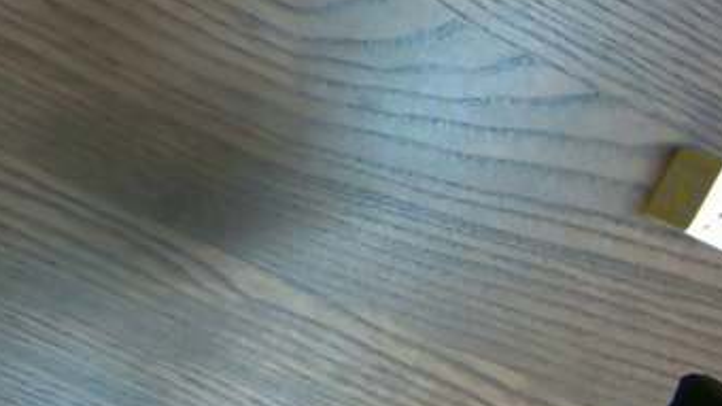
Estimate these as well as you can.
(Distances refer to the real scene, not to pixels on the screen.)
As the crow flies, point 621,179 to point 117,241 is 20.4 centimetres.
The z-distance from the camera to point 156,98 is 25.5 centimetres.
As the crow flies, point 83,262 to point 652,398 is 25.0 centimetres.
